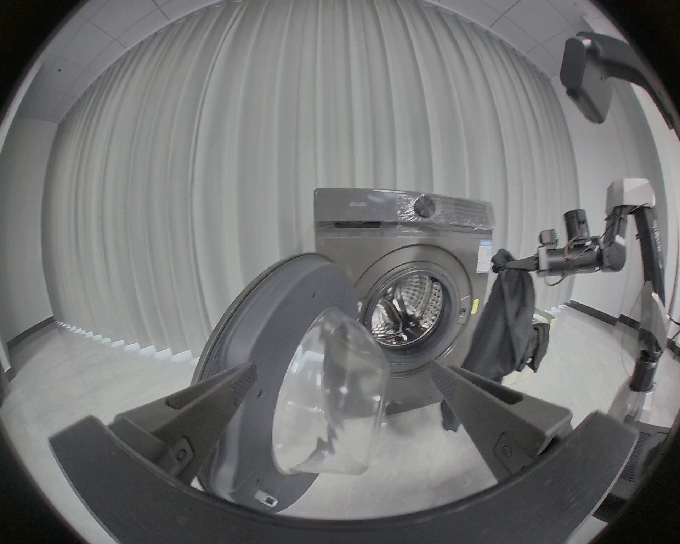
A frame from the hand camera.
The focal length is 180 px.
Q: Give the depth of pixel (215,158) relative to the camera. Answer in centimetres. Tell me briefly.
A: 72.6 centimeters, roughly.
Q: I want to know how far pixel (293,212) is from the camera. Answer in centimetres. Tell me briefly.
A: Roughly 89.2 centimeters from the viewpoint.
Q: Distance from camera to pixel (453,176): does it exceed 60 centimeters? Return a boolean.
A: True
Q: How far does pixel (441,230) sit from pixel (293,212)? Answer in centimetres. Tell me briefly.
A: Approximately 68.3 centimeters.
Q: What's the spatial distance between pixel (215,158) and pixel (453,176)? Answer in centimetres. Tell me briefly.
A: Somewhere around 131.3 centimeters.
Q: Which is nearer in depth, pixel (362,308) or pixel (275,343)? Tell me briefly.
A: Pixel (275,343), I think.
